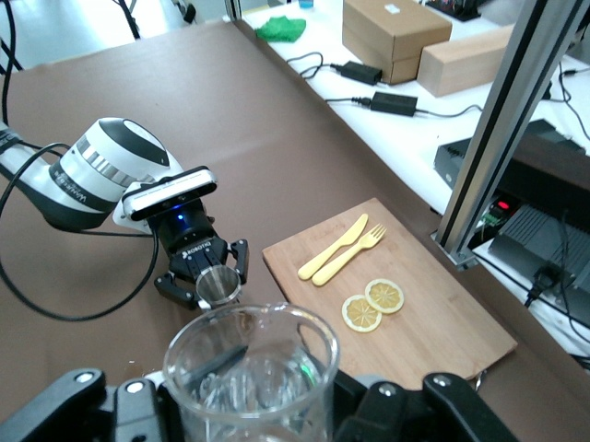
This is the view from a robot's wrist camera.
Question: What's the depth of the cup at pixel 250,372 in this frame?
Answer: 0.143 m

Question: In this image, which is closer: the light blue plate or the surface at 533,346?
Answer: Light blue plate not found

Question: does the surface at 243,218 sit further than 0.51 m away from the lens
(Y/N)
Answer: Y

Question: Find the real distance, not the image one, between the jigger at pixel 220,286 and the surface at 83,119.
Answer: 0.803 m

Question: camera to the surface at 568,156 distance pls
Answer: 0.554 m

